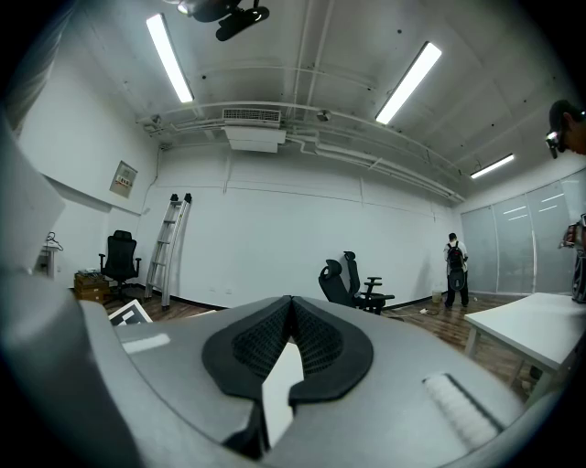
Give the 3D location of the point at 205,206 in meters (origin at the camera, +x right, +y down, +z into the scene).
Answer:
(-1.457, -0.455, 2.075)

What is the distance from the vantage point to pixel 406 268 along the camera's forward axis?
2.28 meters

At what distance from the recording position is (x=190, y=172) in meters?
2.13

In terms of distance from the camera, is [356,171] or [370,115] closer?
[370,115]

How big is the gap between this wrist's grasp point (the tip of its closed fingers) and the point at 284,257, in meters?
2.00

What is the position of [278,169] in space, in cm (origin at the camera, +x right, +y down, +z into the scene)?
(-25.1, -112.4, 231.0)

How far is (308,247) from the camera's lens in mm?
2145

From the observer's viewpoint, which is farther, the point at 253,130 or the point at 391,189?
the point at 391,189

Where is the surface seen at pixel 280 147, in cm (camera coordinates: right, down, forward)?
(-23.5, -162.8, 238.5)

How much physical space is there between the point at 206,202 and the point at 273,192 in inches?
45.08

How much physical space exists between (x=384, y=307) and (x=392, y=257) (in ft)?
3.13

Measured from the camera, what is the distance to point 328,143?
216.9cm

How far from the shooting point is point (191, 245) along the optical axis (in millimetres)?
1951

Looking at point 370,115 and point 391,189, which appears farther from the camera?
point 391,189

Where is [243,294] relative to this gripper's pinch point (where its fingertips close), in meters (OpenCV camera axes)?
(-0.745, 0.875, 1.824)

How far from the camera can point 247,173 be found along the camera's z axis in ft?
7.35

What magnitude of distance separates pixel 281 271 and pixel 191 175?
2378 mm

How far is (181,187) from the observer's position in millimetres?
2072

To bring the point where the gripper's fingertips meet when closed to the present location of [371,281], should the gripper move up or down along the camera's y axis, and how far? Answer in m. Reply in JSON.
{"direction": "down", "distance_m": 0.743}

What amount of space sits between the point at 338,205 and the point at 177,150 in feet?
11.41

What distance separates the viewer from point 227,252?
2003mm

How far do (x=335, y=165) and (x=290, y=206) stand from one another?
4.029 feet

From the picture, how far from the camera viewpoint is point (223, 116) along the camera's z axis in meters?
1.51

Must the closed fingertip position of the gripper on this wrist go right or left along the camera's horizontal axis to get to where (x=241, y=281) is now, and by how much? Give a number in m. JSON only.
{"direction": "left", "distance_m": 0.771}

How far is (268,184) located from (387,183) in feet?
8.08
